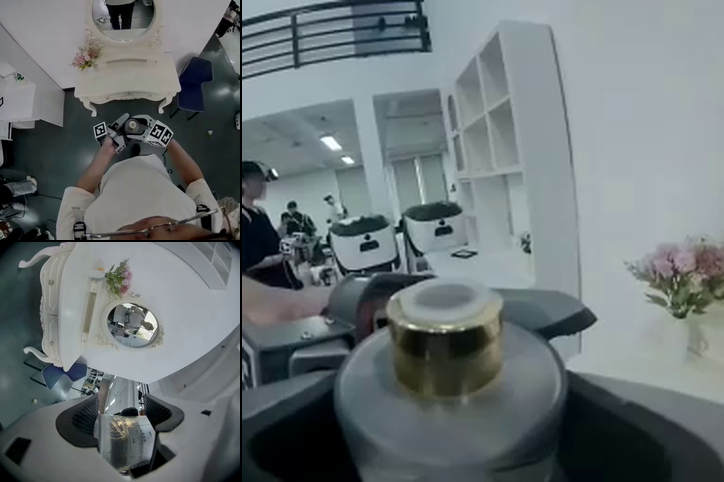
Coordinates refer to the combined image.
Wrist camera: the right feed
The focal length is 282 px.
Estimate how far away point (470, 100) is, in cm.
156.9
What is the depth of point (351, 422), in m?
0.061
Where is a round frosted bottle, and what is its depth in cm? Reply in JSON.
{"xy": [451, 456], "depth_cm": 5.3}
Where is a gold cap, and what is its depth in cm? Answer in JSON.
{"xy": [447, 335], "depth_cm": 5.9}
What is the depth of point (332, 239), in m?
2.264
